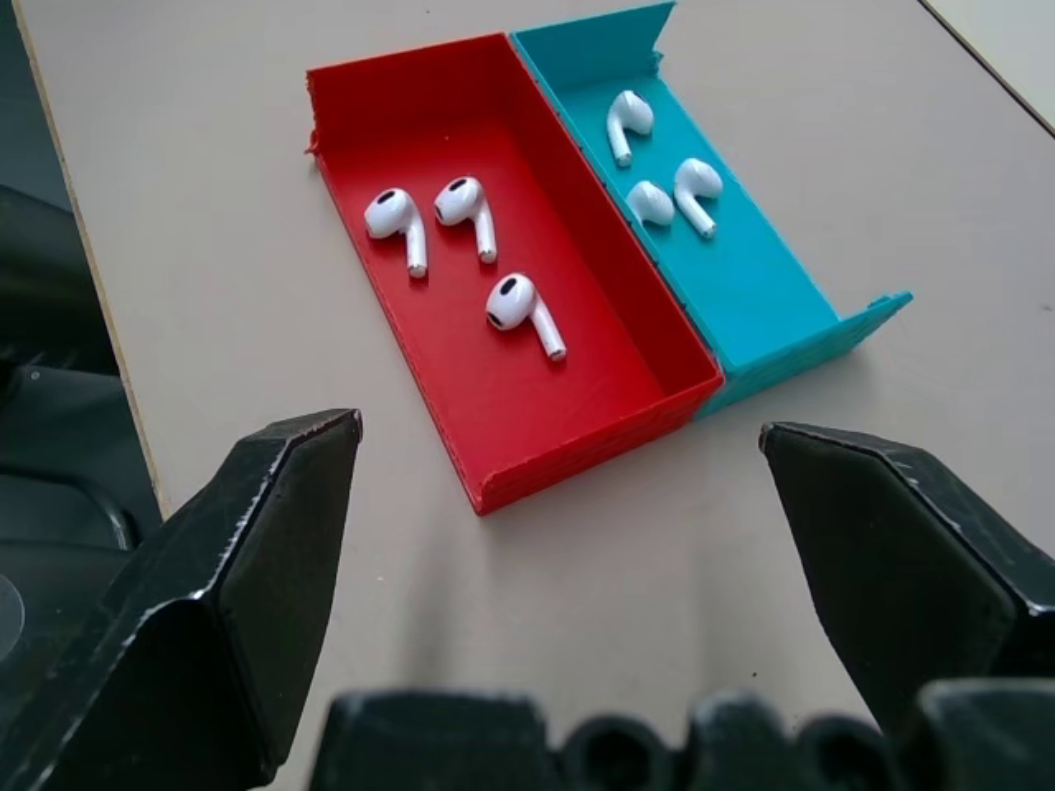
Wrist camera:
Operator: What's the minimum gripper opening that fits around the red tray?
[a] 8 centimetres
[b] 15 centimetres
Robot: [a] 8 centimetres
